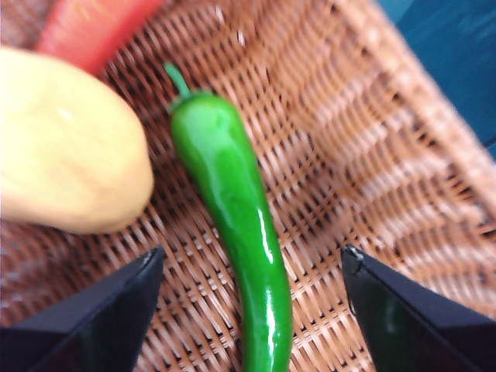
Query: From the camera's view, is the claim 'the green pepper at (236, 233) is not left of the yellow vegetable at (66, 148)' mistaken?
Result: no
Query: After giving the photo a quarter turn to the right, is the gripper above or below the yellow vegetable at (66, 148)?
Result: below
